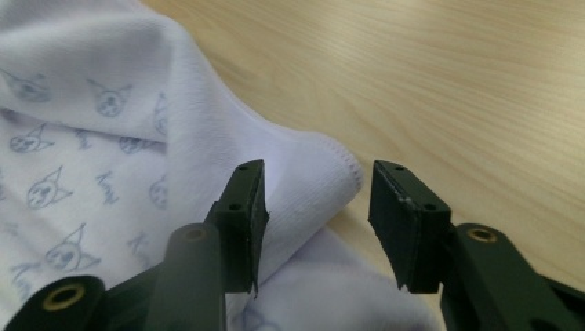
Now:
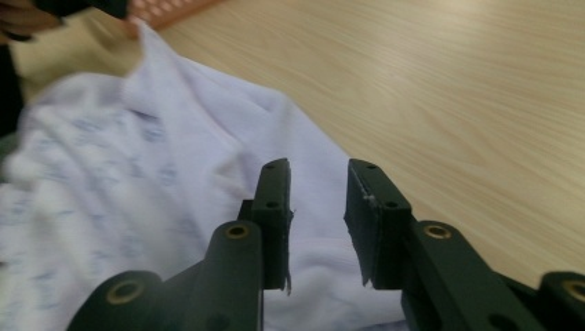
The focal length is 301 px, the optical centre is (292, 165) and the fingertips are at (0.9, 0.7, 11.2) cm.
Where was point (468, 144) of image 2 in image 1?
[387, 135]
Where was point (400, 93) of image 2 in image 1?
[319, 79]
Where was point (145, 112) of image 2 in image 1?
[14, 109]
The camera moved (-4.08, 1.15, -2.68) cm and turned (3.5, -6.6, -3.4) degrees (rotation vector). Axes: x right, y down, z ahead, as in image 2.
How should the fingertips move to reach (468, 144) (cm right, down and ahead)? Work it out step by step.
In image 1: (387, 135)
Lens distortion: small
Corrected for the turn = (387, 135) rotated by (-3.5, 6.6, 3.4) degrees = (427, 160)
Parallax in x = 427 - 468 = -41 px
Pixels from centre = 427 - 292 = 135 px
Depth = (focal length * move right - pixels from centre * move ahead) / parallax = (301 * (-4.08) - 135 * (-2.68)) / (-41) = (-1228.08 - (-361.8)) / (-41) = -866.28 / (-41) = 21.1 cm
Right of the camera = (x - centre x) * depth / focal length = (468 - 292) * 21.1 / 301 = 12.3 cm
Down from the camera = (y - centre y) * depth / focal length = (144 - 165) * 21.1 / 301 = -1.5 cm
From the fingertips = (right, down, depth) - fingertips = (12.3, -1.5, 21.1) - (0.9, 0.7, 11.2) = (11.4, -2.2, 9.9) cm
Between the fingers? no
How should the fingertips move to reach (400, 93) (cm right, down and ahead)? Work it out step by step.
In image 1: (319, 79)
Lens distortion: small
Corrected for the turn = (319, 79) rotated by (-3.5, 6.6, 3.4) degrees = (358, 100)
Parallax in x = 358 - 400 = -42 px
Pixels from centre = 358 - 292 = 66 px
Depth = (focal length * move right - pixels from centre * move ahead) / parallax = (301 * (-4.08) - 66 * (-2.68)) / (-42) = (-1228.08 - (-176.88)) / (-42) = -1051.2 / (-42) = 25.0 cm
Right of the camera = (x - centre x) * depth / focal length = (400 - 292) * 25.0 / 301 = 9.0 cm
Down from the camera = (y - centre y) * depth / focal length = (93 - 165) * 25.0 / 301 = -6.0 cm
From the fingertips = (right, down, depth) - fingertips = (9.0, -6.0, 25.0) - (0.9, 0.7, 11.2) = (8.1, -6.7, 13.8) cm
Between the fingers? no
